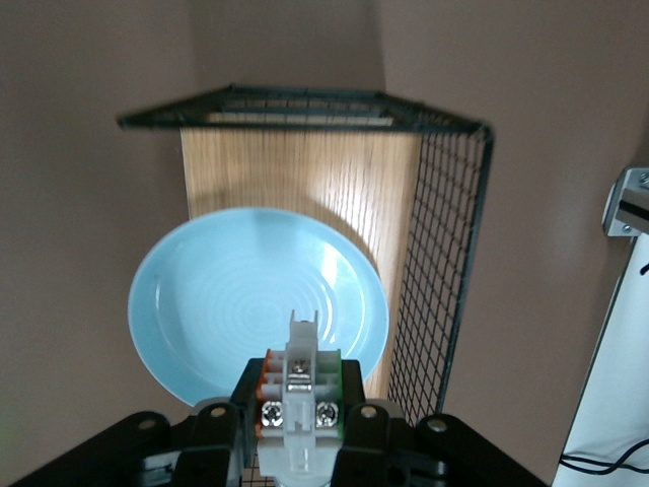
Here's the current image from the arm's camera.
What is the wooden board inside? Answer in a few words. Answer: A black wire mesh basket
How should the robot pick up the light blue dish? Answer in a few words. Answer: Gently, gripping it by the rim
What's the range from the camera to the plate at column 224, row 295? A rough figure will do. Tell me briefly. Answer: Looks like 29cm.
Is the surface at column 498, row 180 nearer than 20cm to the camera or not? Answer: no
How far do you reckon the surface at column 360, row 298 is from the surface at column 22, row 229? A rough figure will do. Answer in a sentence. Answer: The distance is about 39cm.
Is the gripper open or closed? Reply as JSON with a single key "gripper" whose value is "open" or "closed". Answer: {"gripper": "closed"}
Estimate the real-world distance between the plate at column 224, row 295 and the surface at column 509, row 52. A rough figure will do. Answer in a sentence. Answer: I get 35cm.
